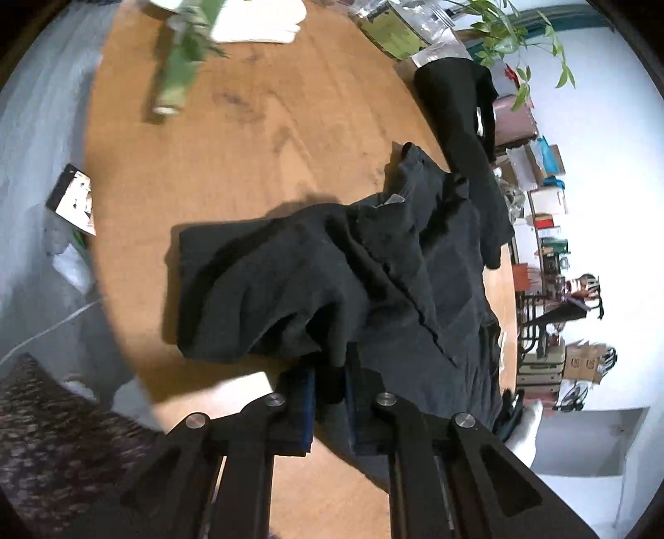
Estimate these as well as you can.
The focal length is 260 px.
(1) I need the actual distance from the point at (423, 362) to the point at (352, 296), not the on-screen one. Report lengths in centimeters. No need to be exact. Say it as you would aloud.
Solution: nine centimetres
(2) I need the actual distance from the point at (159, 383) to the point at (142, 396), not the on-screen one. Report lengths in centimeters. No need to be exact. Say it as you would aloud.
Solution: one centimetre
(3) I need the actual distance from the point at (436, 292) to the point at (155, 411), not the on-screen one. Report lengths in centimeters. No need to be exact. Say it as you would aloud.
Solution: twenty centimetres
(4) From the camera, how far is the point at (264, 137)? Report lengths in centimeters. No need to be exact. Say it as you would aloud.
Solution: twelve centimetres
(5) depth from camera for the point at (352, 296)
Report lengths in centimeters. No need to be exact. Say it as you would aloud.
Solution: thirteen centimetres
